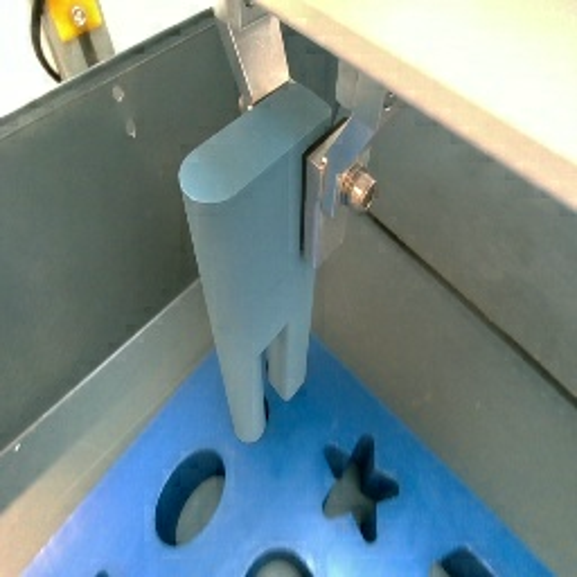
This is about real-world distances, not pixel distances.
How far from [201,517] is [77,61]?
263mm

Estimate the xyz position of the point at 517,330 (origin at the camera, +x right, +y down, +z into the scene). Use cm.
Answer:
(19.7, 2.6, 29.2)

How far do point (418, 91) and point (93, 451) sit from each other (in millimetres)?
280

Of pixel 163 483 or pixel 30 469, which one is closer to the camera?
pixel 163 483

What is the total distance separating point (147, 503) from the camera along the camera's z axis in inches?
7.79

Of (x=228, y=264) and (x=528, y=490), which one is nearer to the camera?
(x=228, y=264)

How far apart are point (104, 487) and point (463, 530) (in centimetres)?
20.3

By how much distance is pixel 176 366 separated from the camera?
289mm

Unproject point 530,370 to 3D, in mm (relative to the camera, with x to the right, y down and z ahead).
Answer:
(206, 51, 289)

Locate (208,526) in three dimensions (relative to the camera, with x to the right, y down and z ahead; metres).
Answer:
(-0.040, 0.099, 0.193)

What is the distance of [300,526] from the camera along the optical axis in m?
0.193

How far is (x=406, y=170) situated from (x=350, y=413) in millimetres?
202

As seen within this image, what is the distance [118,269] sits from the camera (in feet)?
0.902

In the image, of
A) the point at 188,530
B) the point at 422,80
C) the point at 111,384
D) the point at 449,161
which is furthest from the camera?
the point at 449,161

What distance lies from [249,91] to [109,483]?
0.595 ft

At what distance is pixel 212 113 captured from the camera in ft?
0.935

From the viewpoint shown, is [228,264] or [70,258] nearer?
[228,264]

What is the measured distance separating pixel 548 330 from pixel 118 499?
1.066ft

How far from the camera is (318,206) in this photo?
122 mm

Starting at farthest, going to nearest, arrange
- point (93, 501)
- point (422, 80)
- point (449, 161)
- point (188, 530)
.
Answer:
point (449, 161) → point (188, 530) → point (93, 501) → point (422, 80)

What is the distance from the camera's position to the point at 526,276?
11.30 inches

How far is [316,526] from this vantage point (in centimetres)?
19.3

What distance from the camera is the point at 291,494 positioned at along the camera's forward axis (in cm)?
20.0
